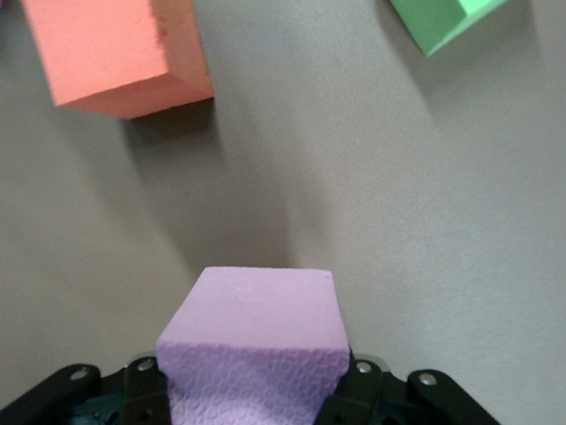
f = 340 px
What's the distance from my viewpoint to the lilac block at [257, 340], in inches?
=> 4 in
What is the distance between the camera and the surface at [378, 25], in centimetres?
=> 19 cm
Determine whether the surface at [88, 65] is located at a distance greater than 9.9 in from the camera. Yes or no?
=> no
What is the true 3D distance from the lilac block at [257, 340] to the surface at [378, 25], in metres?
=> 0.18 m
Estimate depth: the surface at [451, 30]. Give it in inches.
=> 6 in
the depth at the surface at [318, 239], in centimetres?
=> 21 cm
